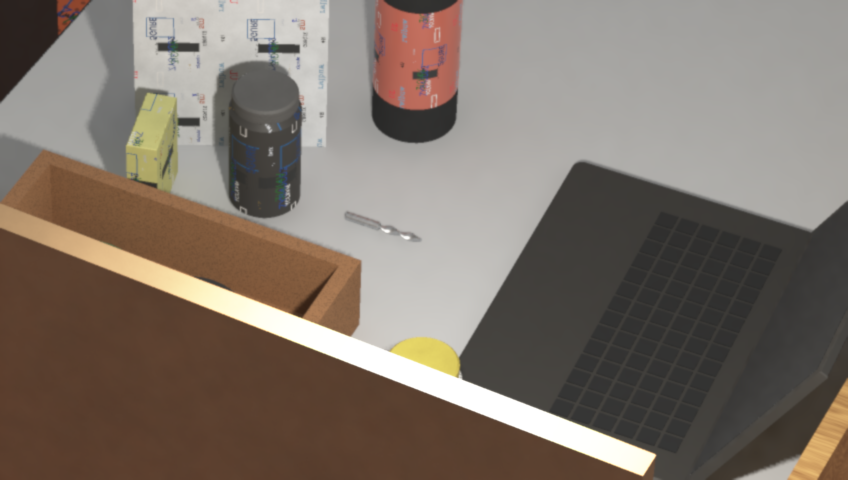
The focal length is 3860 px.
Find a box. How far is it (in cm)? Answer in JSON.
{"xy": [154, 143], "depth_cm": 327.2}
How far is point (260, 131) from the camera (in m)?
3.261
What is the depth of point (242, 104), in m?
3.255
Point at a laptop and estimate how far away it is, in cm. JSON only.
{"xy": [664, 319], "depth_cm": 324.7}
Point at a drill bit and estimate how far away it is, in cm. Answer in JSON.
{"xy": [378, 226], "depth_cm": 332.7}
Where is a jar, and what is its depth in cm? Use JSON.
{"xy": [265, 144], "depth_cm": 327.0}
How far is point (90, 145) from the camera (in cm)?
339.8
